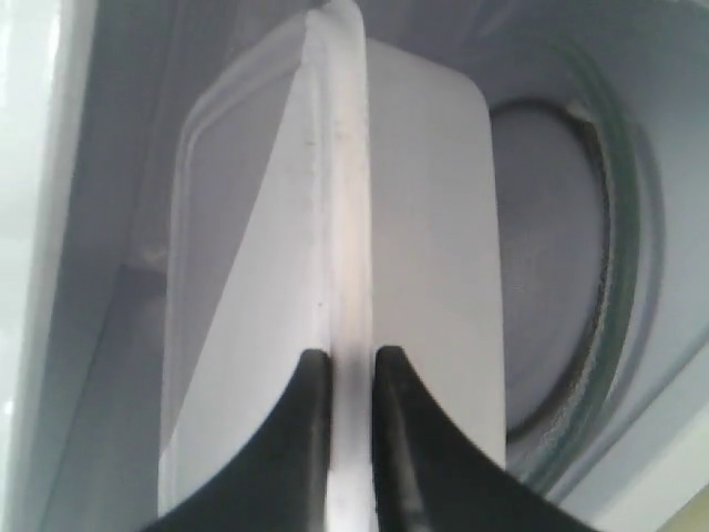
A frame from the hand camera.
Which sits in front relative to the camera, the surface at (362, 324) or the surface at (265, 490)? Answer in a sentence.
The surface at (265, 490) is in front.

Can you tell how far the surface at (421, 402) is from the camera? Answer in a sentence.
The depth is 9.2 cm.

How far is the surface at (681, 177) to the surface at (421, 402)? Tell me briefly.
Roughly 14.4 cm.

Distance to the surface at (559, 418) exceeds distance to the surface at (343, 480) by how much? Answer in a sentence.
It's 10.3 cm deeper.

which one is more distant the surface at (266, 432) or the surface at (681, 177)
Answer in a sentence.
The surface at (681, 177) lies farther out.

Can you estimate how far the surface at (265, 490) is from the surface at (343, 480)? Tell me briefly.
Straight line: 4.2 cm.

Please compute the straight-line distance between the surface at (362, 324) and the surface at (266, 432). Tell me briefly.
3.5 cm or so.

